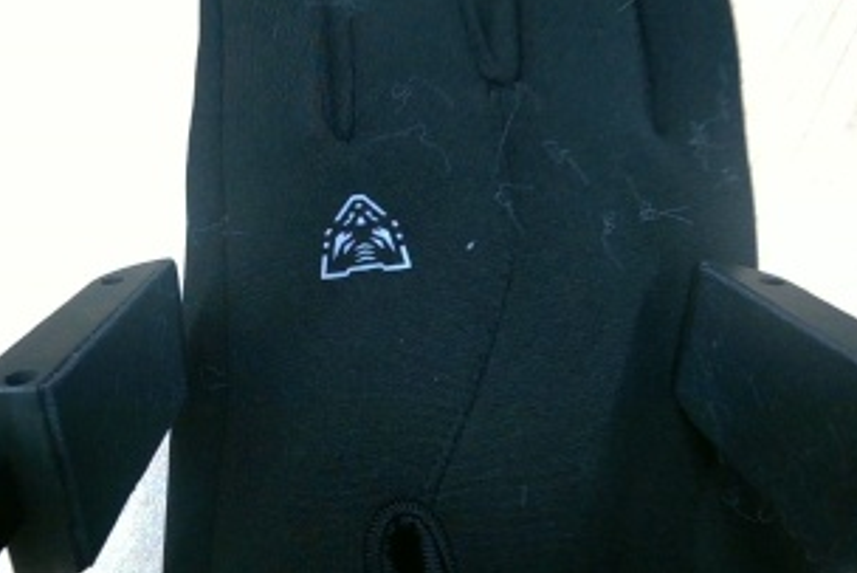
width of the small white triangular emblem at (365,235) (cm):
1.3
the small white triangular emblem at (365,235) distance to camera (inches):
4.2
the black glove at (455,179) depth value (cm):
11.2
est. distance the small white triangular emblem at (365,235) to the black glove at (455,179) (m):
0.020
